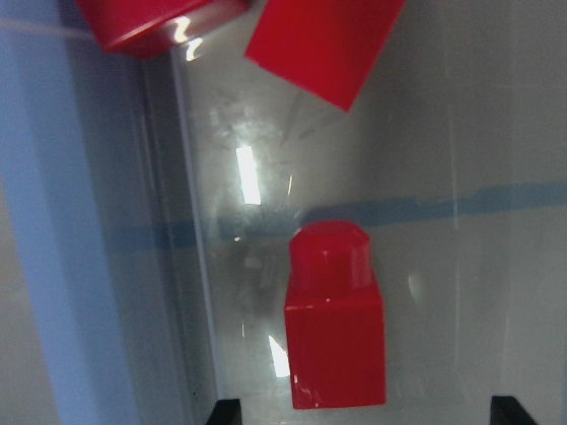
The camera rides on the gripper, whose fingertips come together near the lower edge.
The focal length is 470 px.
**Based on the wrist camera, what up or down move of the end effector aligns it with the red block @ (323, 45)? Answer in a sentence.**
Offset is 11 cm up.

**So is the red block @ (323, 45) left of the fingers, or right of them? Answer in a sentence.**
That's left.

